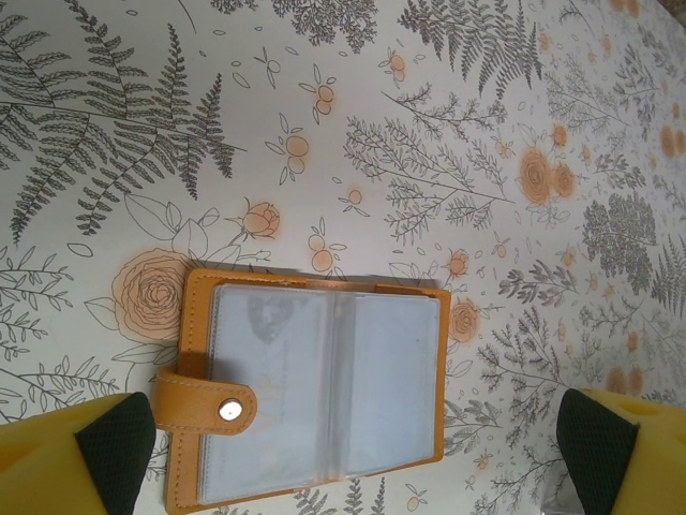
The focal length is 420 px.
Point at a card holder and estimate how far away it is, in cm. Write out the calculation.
Location: (312, 392)
Endpoints: (295, 489), (305, 277)
Size in pixels = √((305 − 295)² + (489 − 277)²) = 212 px
True size ≈ 10.1 cm
Depth = focal length × true size / size in pixels = 420 × 10.1 / 212 = 20.0 cm
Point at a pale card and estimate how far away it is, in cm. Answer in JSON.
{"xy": [273, 342], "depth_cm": 19.5}
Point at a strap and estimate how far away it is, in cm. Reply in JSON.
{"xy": [204, 407], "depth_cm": 16.6}
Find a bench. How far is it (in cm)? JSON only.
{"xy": [450, 130], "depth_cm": 28.4}
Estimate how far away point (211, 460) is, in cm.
17.8
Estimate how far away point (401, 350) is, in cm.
23.3
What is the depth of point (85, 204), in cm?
16.4
